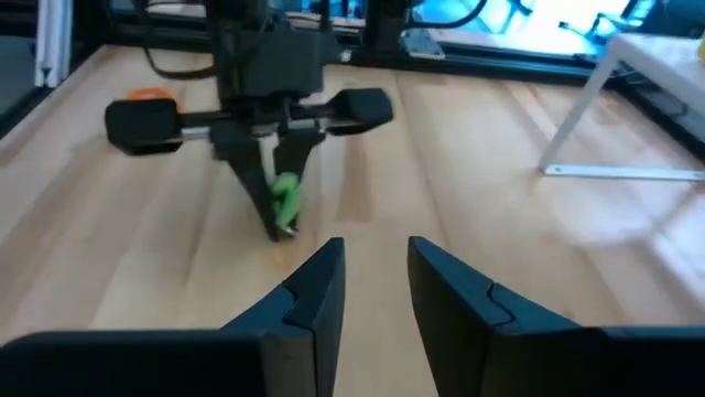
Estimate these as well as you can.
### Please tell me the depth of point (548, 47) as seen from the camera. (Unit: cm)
Maybe 59 cm.

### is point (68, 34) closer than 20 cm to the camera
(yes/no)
No.

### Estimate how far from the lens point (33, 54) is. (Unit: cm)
41 cm from the camera.

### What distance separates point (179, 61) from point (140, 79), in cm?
It's about 6 cm.

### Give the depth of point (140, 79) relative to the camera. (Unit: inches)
The depth is 16 in.

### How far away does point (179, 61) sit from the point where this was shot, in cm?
Looks like 44 cm.

